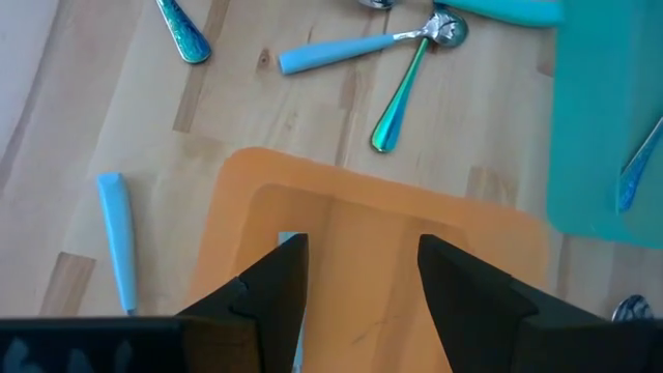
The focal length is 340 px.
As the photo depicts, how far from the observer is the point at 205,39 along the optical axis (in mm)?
241

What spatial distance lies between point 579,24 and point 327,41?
0.217 m

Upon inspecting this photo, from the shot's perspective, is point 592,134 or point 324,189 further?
point 592,134

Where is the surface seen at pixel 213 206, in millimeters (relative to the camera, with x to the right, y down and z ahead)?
(-83, 12, 231)

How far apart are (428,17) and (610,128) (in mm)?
177

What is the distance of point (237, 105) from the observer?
0.240 metres

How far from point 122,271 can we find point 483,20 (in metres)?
0.327

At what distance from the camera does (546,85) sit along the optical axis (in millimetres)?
276

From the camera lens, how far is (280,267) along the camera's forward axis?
7.9 centimetres

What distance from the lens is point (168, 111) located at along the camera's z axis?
23.3 cm

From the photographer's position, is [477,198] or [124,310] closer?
[124,310]

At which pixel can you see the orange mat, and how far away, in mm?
(394, 238), 246 mm

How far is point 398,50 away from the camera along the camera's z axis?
0.261 metres

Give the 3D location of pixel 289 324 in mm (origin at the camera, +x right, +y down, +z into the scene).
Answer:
(-11, 32, 80)

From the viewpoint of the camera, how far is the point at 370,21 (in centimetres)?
26.0

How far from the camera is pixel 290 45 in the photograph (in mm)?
250

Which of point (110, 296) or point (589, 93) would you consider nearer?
point (110, 296)

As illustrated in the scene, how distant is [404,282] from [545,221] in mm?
125
